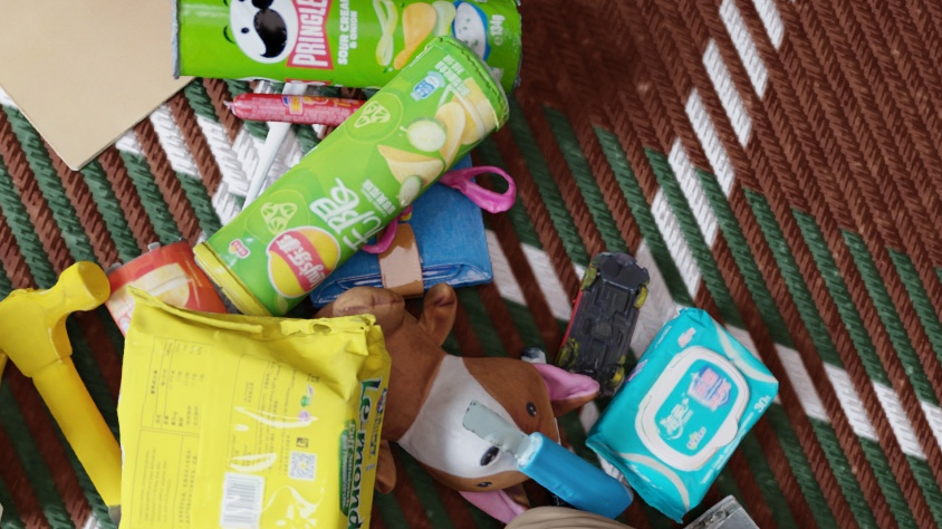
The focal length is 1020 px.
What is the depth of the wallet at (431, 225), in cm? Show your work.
Opposite edges: (309, 295), (491, 268)
Actual span ≈ 13.0 cm
Span in the image = sqrt((491 - 309)^2 + (295 - 268)^2) = 184 px
Depth = focal length * actual span / span in the image = 1020 * 13.0 / 184 = 72.1 cm
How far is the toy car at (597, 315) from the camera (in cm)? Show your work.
Opposite edges: (627, 253), (587, 376)
Actual span ≈ 9.3 cm
Span in the image = sqrt((627 - 587)^2 + (376 - 253)^2) = 129 px
Depth = focal length * actual span / span in the image = 1020 * 9.3 / 129 = 73.5 cm
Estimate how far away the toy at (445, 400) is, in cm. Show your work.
Opposite edges: (339, 297), (559, 440)
Actual span ≈ 17.3 cm
Span in the image = sqrt((559 - 339)^2 + (440 - 297)^2) = 262 px
Depth = focal length * actual span / span in the image = 1020 * 17.3 / 262 = 67.4 cm
